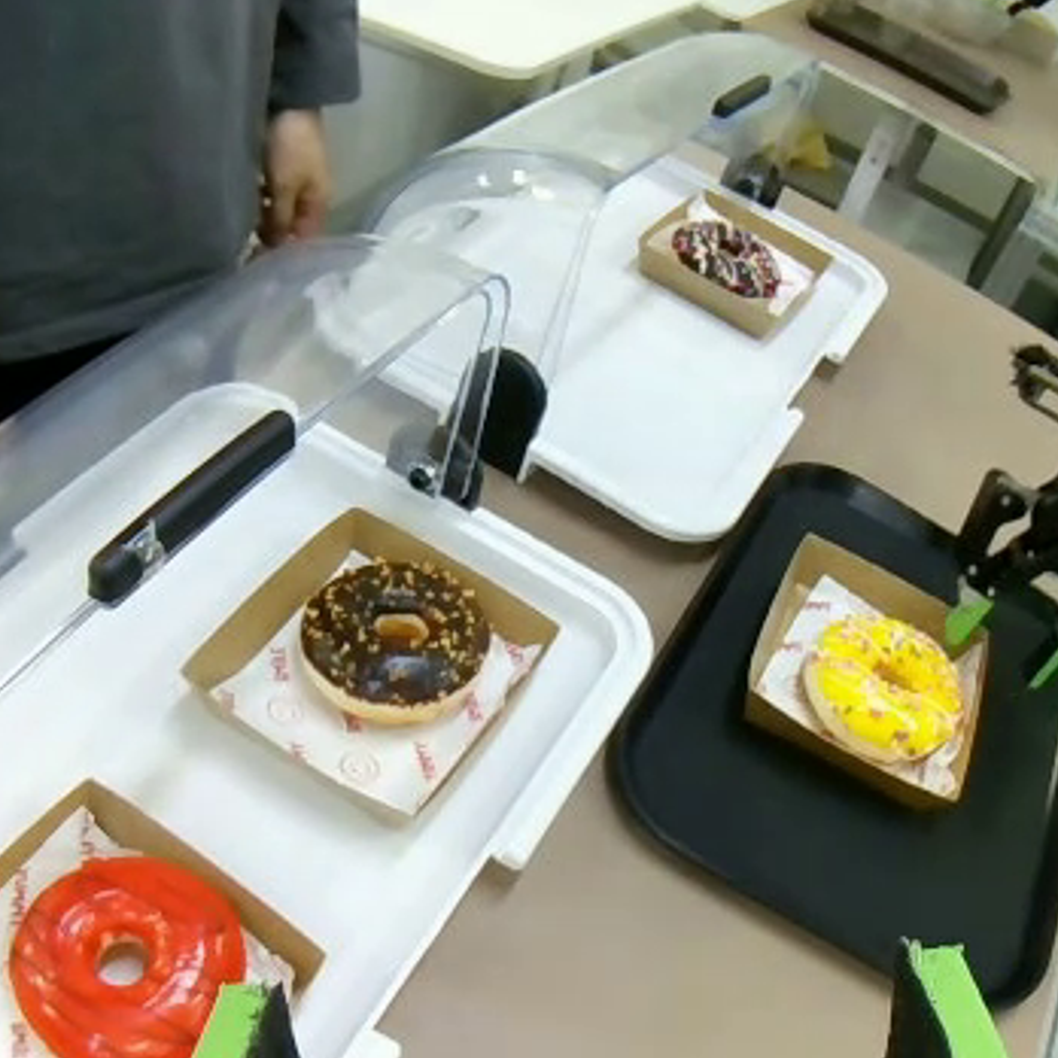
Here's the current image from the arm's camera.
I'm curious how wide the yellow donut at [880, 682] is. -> 9.2 cm
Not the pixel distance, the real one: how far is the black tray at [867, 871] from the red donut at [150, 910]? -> 35.8 cm
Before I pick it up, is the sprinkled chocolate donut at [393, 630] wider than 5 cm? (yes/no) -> yes
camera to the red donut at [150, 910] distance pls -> 40.9 cm
